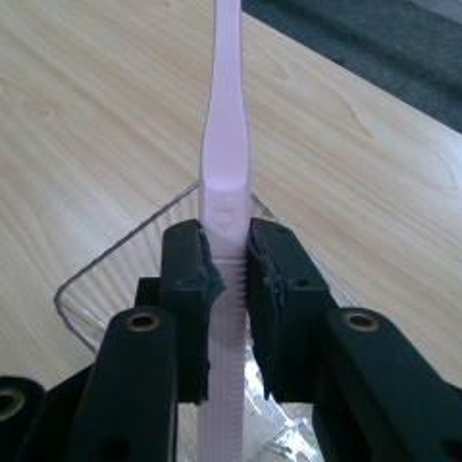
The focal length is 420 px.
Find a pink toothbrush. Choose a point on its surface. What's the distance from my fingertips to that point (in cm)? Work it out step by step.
Where the fingertips would meet: pixel (221, 255), depth ≈ 11.2 cm
Pink toothbrush: pixel (226, 153), depth ≈ 10.6 cm
Ahead = object depth - fingertip depth = 10.6 - 11.2 = -0.6 cm
Right of the fingertips ≈ 0.1 cm
Down from the fingertips ≈ -2.6 cm
Distance = √(ahead² + right² + down²) = √((-0.6)² + 0.1² + (-2.6)²) = 2.7 cm
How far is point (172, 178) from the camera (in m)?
0.313
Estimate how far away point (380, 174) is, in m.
0.306
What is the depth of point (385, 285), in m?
0.270
